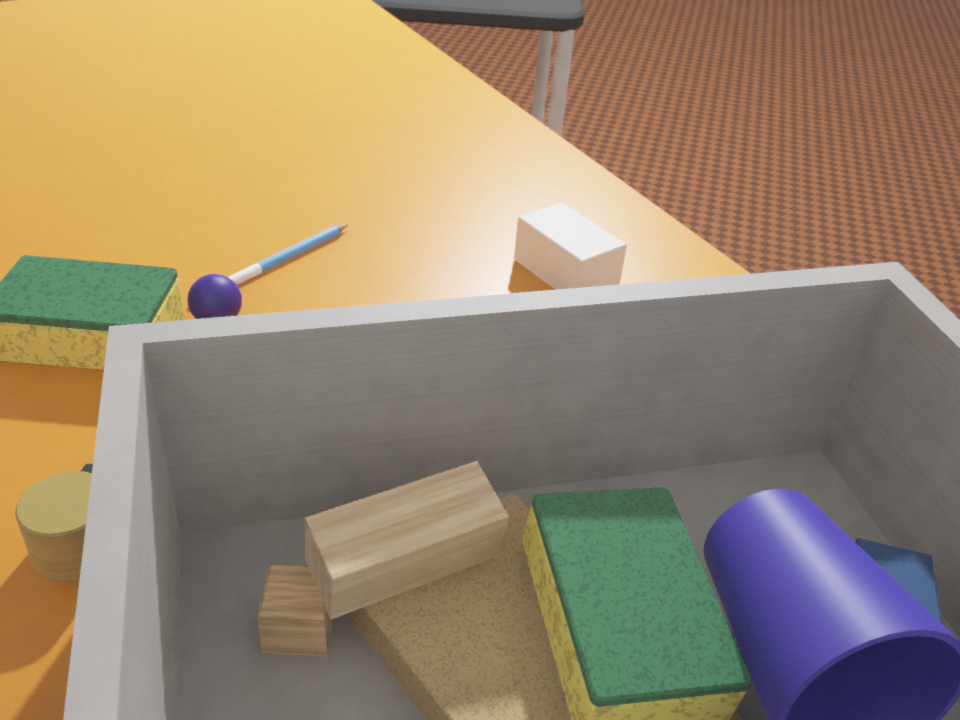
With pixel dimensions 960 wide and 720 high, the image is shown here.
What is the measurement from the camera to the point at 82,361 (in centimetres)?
55.1

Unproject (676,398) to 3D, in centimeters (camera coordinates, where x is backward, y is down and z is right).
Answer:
(-48.2, 2.0, 10.1)

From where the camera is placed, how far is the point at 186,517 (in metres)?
0.454

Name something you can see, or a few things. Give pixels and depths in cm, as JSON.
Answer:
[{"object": "pen", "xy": [286, 254], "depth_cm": 65.7}, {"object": "box", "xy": [568, 249], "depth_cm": 62.9}]

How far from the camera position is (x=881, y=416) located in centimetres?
48.1

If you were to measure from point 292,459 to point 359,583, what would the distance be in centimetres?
8.6

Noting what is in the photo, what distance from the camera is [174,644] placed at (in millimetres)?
396

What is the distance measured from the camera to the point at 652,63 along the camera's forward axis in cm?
269.9

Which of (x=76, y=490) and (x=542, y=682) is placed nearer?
(x=542, y=682)

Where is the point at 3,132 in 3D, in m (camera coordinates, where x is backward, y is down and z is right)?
(-0.789, -0.191, -0.401)

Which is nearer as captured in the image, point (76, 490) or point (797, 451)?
point (76, 490)

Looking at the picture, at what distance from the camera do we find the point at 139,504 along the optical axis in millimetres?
336

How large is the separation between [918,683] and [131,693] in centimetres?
28.3

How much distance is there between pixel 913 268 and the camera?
1887mm

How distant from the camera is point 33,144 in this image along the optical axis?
776 mm

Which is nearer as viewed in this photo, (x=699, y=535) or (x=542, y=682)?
(x=542, y=682)

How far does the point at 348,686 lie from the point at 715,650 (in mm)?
154

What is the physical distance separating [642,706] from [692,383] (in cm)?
18.2
